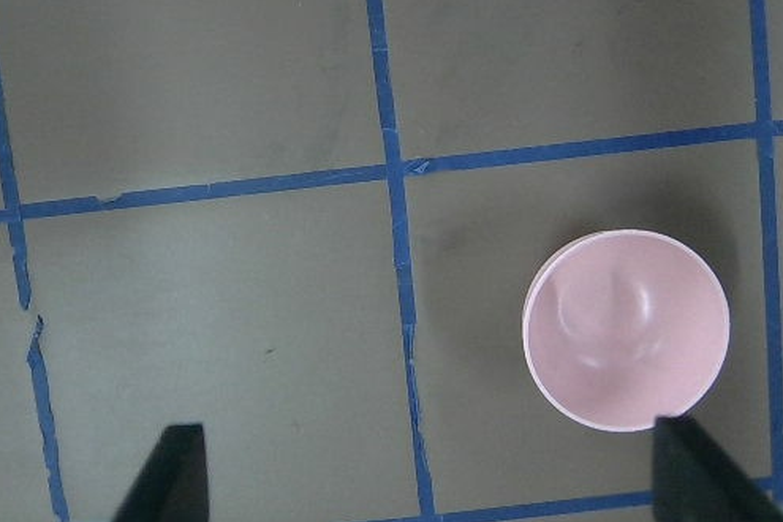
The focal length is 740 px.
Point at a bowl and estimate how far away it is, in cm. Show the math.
Pixel: (625, 320)
Opposite edges: (625, 230), (625, 431)
Size in the image = 431 - 230 = 201 px
Real size ~ 11.6 cm
Distance = focal length * real size / size in the image = 740 * 11.6 / 201 = 42.7 cm
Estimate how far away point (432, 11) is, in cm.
44.7
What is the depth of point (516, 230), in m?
0.463
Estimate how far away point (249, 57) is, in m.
0.449
